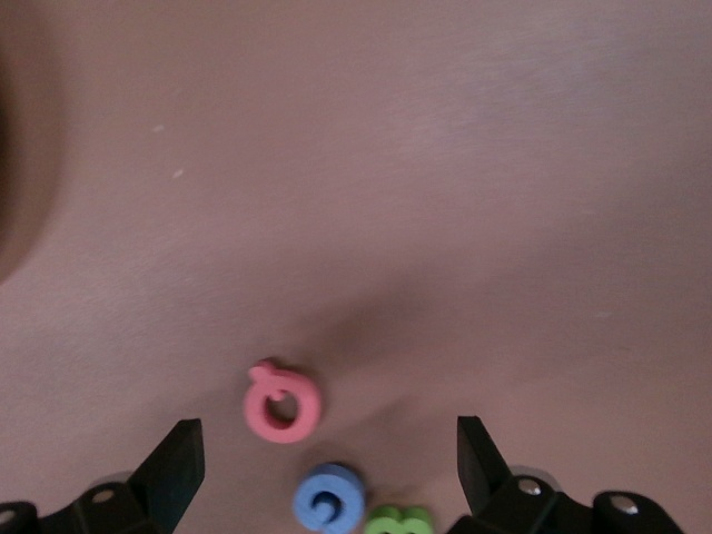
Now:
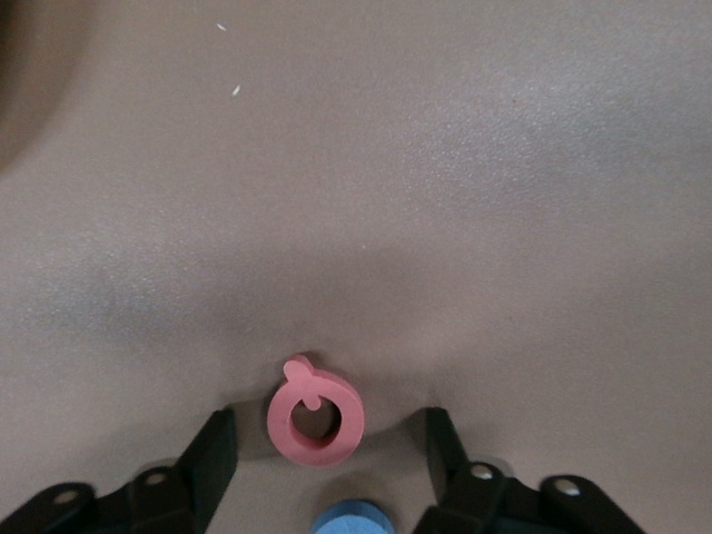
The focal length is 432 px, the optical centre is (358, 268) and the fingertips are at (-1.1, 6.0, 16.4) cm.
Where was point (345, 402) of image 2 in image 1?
[303, 392]
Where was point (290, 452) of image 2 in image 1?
[268, 434]
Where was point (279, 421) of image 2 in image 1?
[255, 412]
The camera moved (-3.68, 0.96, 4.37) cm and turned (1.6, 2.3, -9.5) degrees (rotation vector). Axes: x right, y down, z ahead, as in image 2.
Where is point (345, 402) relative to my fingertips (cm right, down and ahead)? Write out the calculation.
In image 1: (303, 392)
Lens distortion: small
Without the rotation = (303, 392) rotated by (-1.6, -2.3, 9.5) degrees = (264, 394)
Parallax in x = 264 - 345 = -81 px
Pixels from centre = 264 - 358 = -94 px
Depth = (focal length * move right - pixels from centre * move ahead) / parallax = (432 * (-3.68) - (-94) * 4.37) / (-81) = (-1589.76 - (-410.78)) / (-81) = -1178.98 / (-81) = 14.6 cm
Right of the camera = (x - centre x) * depth / focal length = (345 - 358) * 14.6 / 432 = -0.4 cm
Down from the camera = (y - centre y) * depth / focal length = (402 - 268) * 14.6 / 432 = 4.5 cm
From the fingertips = (right, down, depth) - fingertips = (-0.4, 4.5, 14.6) - (-1.1, 6.0, 16.4) = (0.7, -1.5, -1.8) cm
Would the fingertips close on that exact spot? maybe
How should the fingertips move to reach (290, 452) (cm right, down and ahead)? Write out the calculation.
In image 1: (268, 434)
Lens distortion: small
Without the rotation = (268, 434) rotated by (-1.6, -2.3, 9.5) degrees = (221, 431)
Parallax in x = 221 - 290 = -69 px
Pixels from centre = 221 - 358 = -137 px
Depth = (focal length * move right - pixels from centre * move ahead) / parallax = (432 * (-3.68) - (-137) * 4.37) / (-69) = (-1589.76 - (-598.69)) / (-69) = -991.07 / (-69) = 14.4 cm
Right of the camera = (x - centre x) * depth / focal length = (290 - 358) * 14.4 / 432 = -2.3 cm
Down from the camera = (y - centre y) * depth / focal length = (452 - 268) * 14.4 / 432 = 6.1 cm
From the fingertips = (right, down, depth) - fingertips = (-2.3, 6.1, 14.4) - (-1.1, 6.0, 16.4) = (-1.2, 0.1, -2.0) cm
Would the fingertips close on that exact spot? yes
